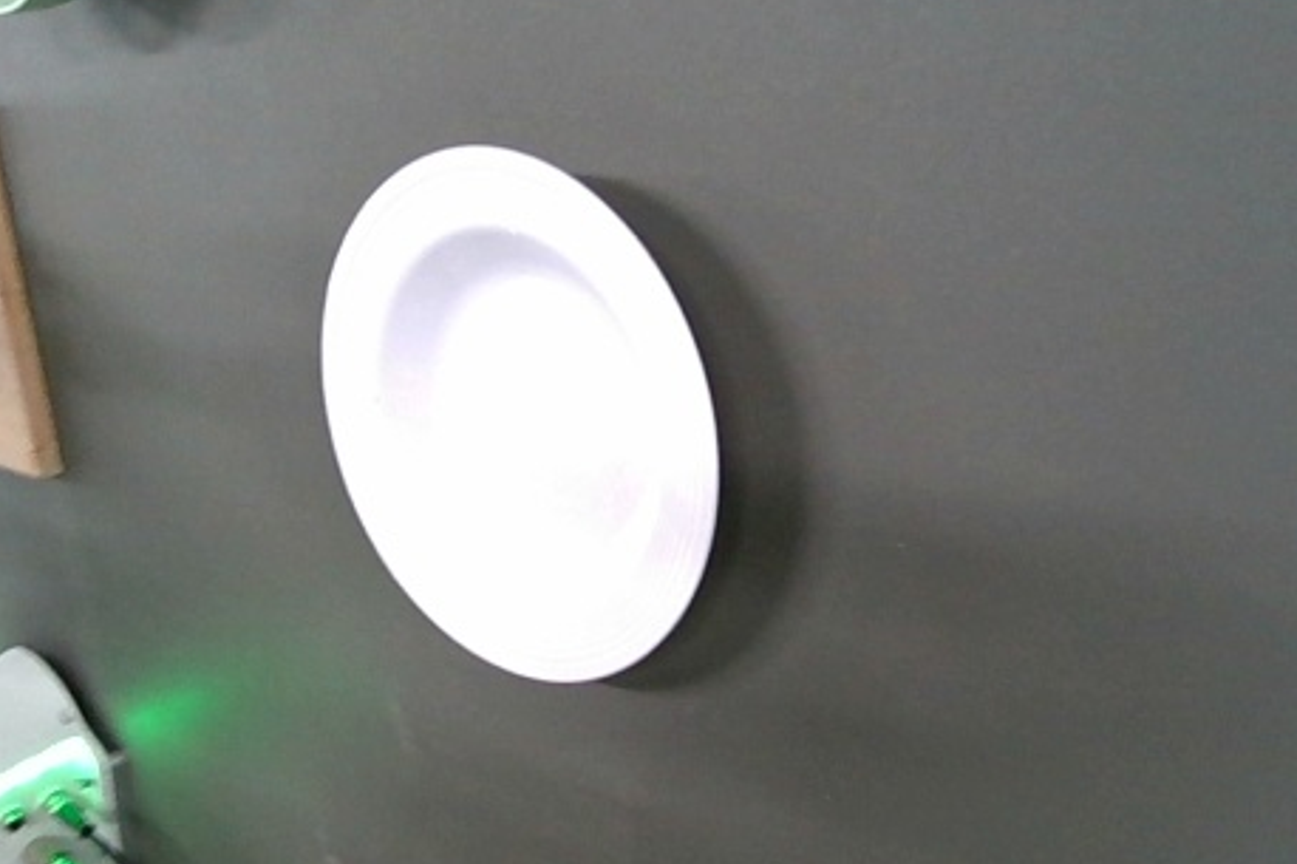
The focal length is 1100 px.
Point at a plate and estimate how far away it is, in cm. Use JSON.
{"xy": [522, 415], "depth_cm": 47.4}
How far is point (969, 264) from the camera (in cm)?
35.2
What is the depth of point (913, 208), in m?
0.356
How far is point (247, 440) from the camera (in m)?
0.608
